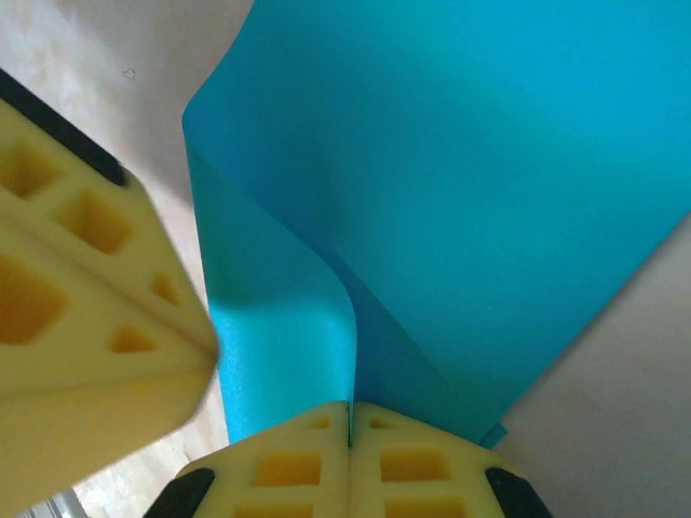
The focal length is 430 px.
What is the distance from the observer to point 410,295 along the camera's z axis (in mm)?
82

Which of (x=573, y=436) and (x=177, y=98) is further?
(x=177, y=98)

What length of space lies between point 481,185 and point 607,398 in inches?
1.56

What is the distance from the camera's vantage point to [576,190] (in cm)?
6.5

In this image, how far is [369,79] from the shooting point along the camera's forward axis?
8.3 centimetres

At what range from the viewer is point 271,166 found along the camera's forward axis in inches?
3.93

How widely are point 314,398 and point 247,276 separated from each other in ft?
0.111

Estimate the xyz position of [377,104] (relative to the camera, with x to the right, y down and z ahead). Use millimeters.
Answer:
(6, -31, 83)

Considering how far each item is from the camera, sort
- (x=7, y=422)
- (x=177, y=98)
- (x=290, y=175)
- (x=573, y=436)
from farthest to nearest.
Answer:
(x=177, y=98), (x=290, y=175), (x=573, y=436), (x=7, y=422)

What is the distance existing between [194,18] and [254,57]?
0.030 m

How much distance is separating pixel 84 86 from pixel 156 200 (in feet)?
0.195

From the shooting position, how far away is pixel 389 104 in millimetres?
82

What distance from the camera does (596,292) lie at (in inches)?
2.57

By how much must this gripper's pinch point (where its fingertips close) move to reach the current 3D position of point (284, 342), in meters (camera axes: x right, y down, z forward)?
(-0.015, -0.017, 0.008)

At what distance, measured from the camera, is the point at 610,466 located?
67 mm

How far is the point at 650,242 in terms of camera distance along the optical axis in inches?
2.39

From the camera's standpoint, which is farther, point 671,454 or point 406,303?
point 406,303

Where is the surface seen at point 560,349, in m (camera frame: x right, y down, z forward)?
(0.035, 0.014, 0.069)

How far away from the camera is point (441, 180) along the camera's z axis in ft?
0.253

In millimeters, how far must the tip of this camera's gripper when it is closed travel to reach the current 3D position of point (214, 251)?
56

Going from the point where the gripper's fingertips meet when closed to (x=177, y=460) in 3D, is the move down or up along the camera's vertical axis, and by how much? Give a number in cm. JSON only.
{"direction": "down", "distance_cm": 2.8}

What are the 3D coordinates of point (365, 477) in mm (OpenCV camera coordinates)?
(3, 31, 62)

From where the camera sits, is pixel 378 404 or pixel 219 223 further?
pixel 219 223

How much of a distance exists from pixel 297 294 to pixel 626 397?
6.5cm

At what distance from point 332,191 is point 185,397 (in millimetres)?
49

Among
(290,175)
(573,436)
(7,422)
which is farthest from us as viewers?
(290,175)

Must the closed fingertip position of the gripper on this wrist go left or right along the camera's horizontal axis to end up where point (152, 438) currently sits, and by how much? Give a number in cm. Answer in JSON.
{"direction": "left", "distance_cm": 3.1}
